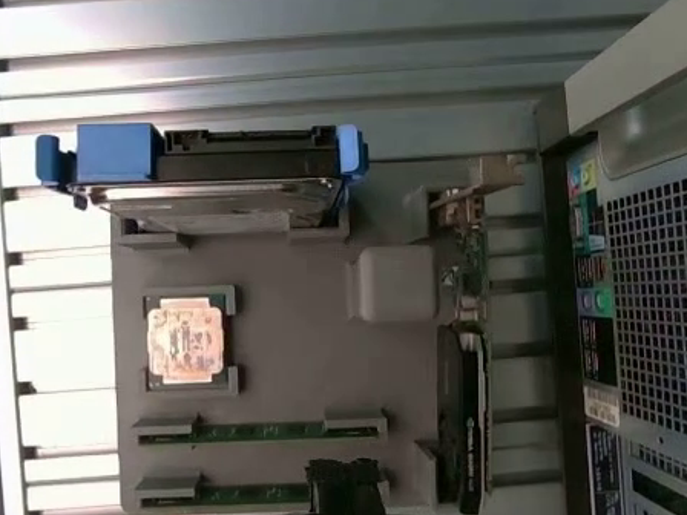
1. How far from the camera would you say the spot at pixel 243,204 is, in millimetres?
The spot at pixel 243,204 sits about 241mm away.
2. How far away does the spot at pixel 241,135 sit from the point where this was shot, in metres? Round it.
I'd estimate 0.22m.
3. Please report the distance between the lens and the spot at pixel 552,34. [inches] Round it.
It's about 15in away.
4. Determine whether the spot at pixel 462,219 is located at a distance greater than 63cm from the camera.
No
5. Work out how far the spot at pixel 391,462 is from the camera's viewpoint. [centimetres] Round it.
Depth: 36cm.
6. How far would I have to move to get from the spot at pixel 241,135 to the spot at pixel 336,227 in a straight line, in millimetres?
roughly 118mm
